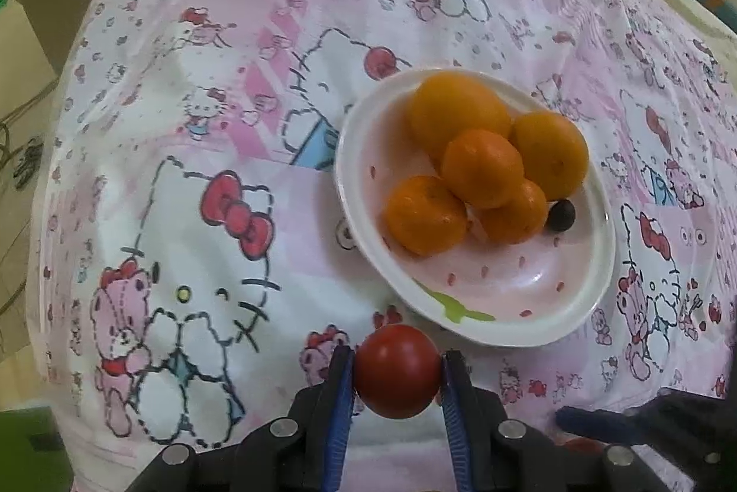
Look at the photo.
What's the grasp width for the red cherry tomato at x=398, y=369? -> 3.0 cm.
Out of the plate and the red cherry tomato at x=398, y=369, which one is the farther away? -> The plate.
Q: distance between the red cherry tomato at x=398, y=369 and the plate at x=527, y=295? -> 14.0 cm.
